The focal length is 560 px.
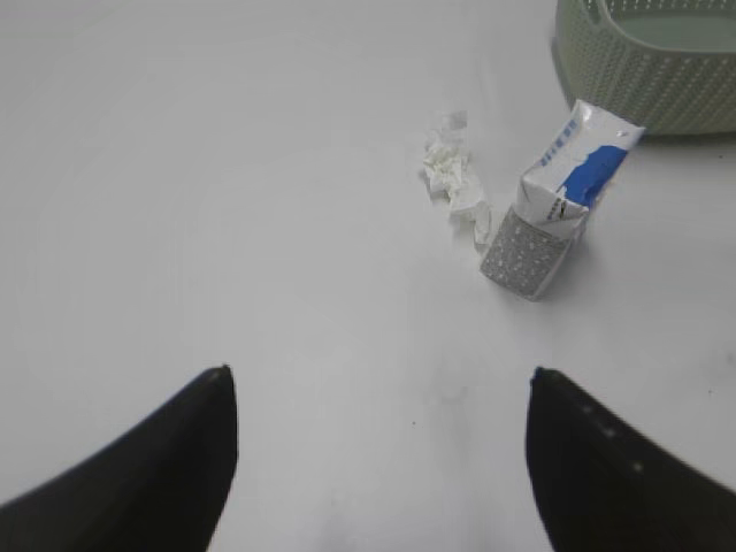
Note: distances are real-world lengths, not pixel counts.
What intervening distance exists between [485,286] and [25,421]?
28.2 centimetres

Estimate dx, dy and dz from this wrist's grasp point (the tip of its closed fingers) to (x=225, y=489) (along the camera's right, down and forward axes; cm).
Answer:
(-3.1, 1.3, -0.7)

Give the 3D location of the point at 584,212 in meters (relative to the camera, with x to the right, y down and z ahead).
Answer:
(0.101, -0.022, 0.269)

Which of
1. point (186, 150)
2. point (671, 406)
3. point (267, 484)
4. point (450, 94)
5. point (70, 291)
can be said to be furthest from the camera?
point (450, 94)

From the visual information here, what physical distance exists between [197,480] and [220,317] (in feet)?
0.860

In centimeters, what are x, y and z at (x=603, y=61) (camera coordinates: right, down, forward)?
(15.0, -12.9, 37.0)

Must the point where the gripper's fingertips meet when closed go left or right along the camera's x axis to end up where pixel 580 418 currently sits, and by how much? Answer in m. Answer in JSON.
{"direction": "right", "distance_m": 0.032}

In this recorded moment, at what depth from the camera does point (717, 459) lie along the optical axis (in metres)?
0.315

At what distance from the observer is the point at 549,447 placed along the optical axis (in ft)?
0.346

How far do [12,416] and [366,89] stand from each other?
0.324 m

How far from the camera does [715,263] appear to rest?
37.3 centimetres

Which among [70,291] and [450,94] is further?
[450,94]

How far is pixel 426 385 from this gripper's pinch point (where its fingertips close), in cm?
21.9

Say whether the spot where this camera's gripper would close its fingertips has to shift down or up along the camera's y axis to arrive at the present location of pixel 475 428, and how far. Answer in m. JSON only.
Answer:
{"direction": "down", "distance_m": 0.064}

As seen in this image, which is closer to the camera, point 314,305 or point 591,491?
point 591,491

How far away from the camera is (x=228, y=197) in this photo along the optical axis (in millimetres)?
396

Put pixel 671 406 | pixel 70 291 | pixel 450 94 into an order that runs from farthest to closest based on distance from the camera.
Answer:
1. pixel 450 94
2. pixel 70 291
3. pixel 671 406

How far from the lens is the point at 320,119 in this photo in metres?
0.430

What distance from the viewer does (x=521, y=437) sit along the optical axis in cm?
31.9

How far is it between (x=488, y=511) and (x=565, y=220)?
0.158 meters

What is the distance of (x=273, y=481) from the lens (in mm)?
307

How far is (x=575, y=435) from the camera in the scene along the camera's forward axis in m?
0.094

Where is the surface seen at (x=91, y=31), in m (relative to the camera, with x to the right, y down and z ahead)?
(-0.232, -0.189, 0.473)

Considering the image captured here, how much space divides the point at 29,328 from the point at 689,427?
0.393 meters

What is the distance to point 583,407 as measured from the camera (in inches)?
3.86

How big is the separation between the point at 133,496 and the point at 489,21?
1.607ft

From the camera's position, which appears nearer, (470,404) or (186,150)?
(470,404)
